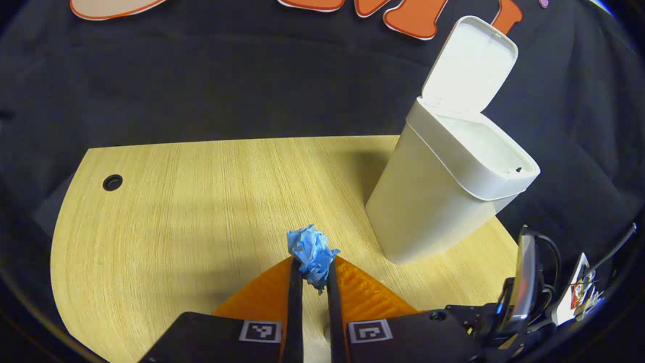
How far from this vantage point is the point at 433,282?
13.80 inches

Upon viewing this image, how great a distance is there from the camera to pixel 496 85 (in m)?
0.34

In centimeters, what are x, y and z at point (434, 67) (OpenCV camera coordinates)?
(18.0, -19.7, 28.8)

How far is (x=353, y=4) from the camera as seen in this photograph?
28.5 cm

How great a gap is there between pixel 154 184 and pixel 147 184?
0.053 ft

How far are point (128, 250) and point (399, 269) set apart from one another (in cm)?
44.8

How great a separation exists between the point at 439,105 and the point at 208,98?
42.4 cm

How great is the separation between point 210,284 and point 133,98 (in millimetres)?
382

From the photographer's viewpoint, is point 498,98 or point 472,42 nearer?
point 472,42

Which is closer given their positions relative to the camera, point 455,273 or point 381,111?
point 455,273

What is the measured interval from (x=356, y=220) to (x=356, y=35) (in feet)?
1.29

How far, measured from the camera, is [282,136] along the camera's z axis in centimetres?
50.3

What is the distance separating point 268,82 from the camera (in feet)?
1.23

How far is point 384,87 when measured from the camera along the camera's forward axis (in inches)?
18.61

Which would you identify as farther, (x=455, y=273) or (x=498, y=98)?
(x=498, y=98)

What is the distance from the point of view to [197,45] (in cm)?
26.1

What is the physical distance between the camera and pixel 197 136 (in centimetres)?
42.2

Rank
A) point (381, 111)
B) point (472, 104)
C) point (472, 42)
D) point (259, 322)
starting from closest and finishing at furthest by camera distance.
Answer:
point (259, 322) → point (472, 42) → point (472, 104) → point (381, 111)

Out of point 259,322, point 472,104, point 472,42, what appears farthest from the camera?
point 472,104

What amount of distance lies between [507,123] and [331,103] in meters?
0.76

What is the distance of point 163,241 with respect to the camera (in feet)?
0.93

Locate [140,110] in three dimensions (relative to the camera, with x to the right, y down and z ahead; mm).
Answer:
(-345, -140, 314)

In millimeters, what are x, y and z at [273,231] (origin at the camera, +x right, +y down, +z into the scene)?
(-77, 93, 354)
